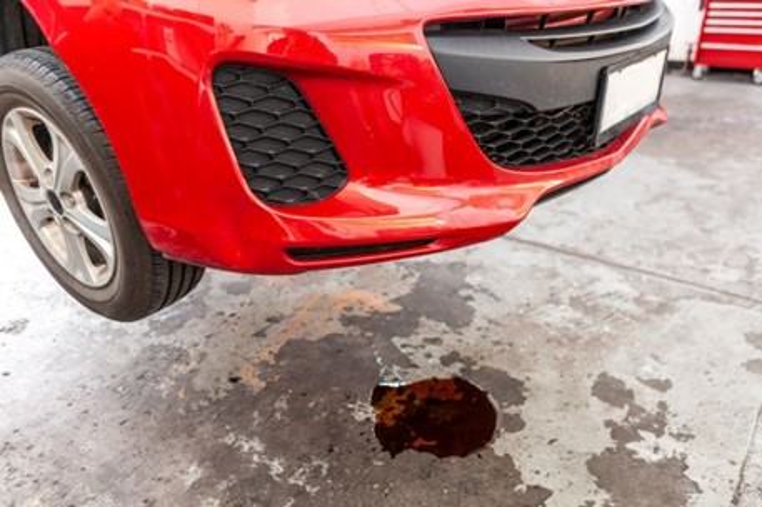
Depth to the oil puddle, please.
268 centimetres, roughly.
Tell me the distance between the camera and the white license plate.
About 264 centimetres from the camera.
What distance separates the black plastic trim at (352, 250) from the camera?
Somewhere near 233 centimetres.
